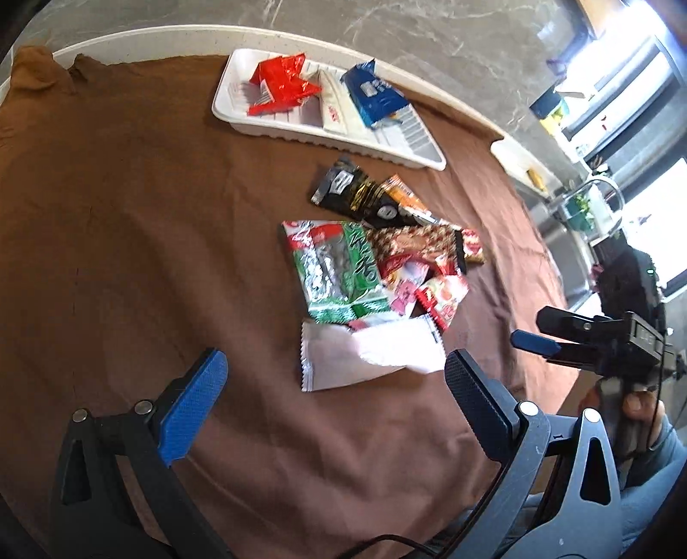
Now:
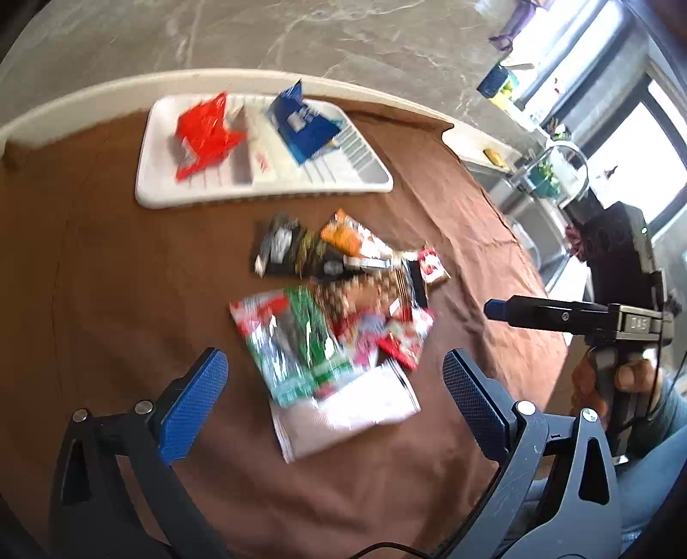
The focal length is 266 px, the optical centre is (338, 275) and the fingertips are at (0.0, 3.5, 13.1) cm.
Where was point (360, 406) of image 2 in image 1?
[390, 350]
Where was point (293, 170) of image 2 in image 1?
[360, 128]
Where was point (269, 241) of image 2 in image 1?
[330, 178]
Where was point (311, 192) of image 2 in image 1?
[373, 151]
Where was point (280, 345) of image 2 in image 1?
[325, 268]
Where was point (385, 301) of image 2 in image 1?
[431, 252]
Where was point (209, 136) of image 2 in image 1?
[288, 81]
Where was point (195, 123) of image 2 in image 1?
[275, 69]
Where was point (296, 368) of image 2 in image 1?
[336, 293]
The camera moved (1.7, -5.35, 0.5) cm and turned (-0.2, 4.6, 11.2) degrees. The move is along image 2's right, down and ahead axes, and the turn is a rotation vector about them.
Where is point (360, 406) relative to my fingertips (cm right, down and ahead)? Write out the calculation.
Match in image 1: (390, 350)
Lens distortion: too large to triangulate
Estimated depth ≈ 17.4 cm
Right of the camera ≈ 1.6 cm
Down from the camera ≈ 9.4 cm
Offset = (right, down, depth) − fingertips = (1.6, 9.4, 17.4) − (0.0, 3.5, 13.1) = (1.6, 5.9, 4.3) cm
Is that point where the fingertips would close? no
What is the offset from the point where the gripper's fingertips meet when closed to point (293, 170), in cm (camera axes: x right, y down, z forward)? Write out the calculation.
Match in image 1: (360, 128)
Lens distortion: too large to triangulate
Estimated depth ≈ 24.3 cm
Right of the camera ≈ -4.4 cm
Down from the camera ≈ -10.2 cm
Offset = (right, down, depth) − fingertips = (-4.4, -10.2, 24.3) − (0.0, 3.5, 13.1) = (-4.4, -13.7, 11.2) cm
Is that point where the fingertips would close? no
